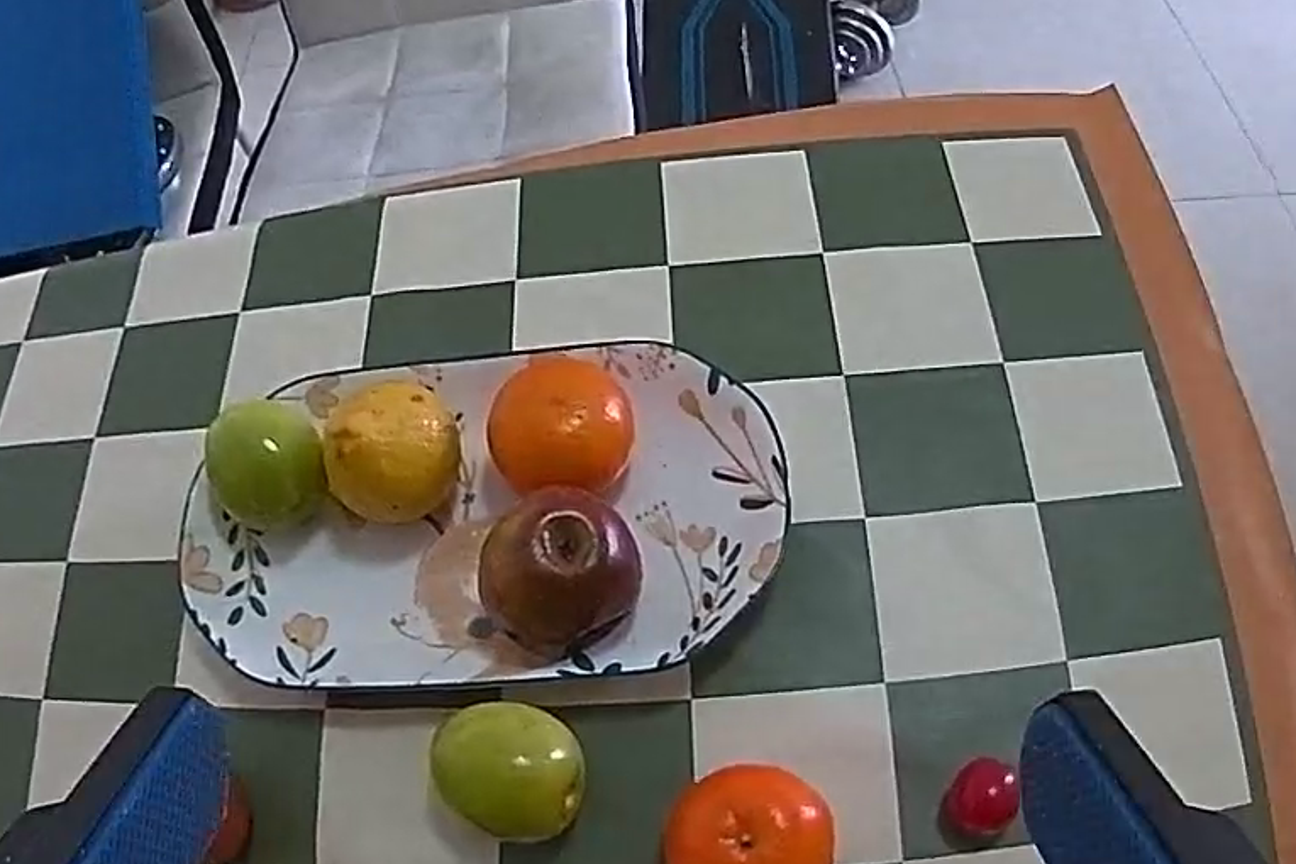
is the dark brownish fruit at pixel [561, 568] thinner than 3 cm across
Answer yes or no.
No
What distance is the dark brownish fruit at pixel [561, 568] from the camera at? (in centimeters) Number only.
39.2
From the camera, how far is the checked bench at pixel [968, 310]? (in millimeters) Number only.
504
